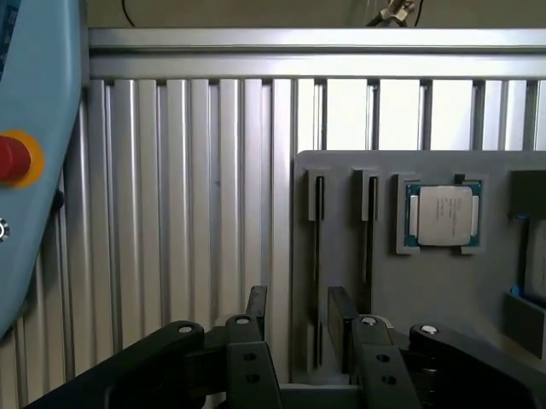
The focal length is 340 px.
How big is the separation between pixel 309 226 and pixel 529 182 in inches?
6.11

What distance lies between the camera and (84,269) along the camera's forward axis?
0.265m

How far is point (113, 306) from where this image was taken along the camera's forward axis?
26.8cm

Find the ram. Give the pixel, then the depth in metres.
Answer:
(316, 256), 0.253 metres

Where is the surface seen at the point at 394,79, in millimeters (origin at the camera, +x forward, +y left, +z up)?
(253, -93, 98)

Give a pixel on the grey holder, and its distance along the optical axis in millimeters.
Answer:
(495, 280), 253 millimeters

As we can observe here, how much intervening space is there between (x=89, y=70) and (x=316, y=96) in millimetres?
164

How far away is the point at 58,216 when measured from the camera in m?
0.262

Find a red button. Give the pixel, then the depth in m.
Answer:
(13, 158), 0.201 m

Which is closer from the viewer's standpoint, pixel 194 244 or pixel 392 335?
pixel 392 335

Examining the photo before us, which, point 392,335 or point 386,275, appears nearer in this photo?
point 392,335

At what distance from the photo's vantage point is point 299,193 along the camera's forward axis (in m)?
0.255

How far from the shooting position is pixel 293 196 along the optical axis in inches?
10.11

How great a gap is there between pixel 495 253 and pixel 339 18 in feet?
3.608

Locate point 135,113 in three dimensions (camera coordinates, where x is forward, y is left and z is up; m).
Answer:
(0.258, 0.106, 0.073)

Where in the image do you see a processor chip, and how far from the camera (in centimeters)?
(444, 213), 23.6 centimeters

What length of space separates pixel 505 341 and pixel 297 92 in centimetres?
25.0

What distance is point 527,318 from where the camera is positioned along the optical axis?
23.1 centimetres

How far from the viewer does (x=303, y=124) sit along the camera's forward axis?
0.256m

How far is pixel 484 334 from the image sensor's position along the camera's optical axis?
0.256 meters
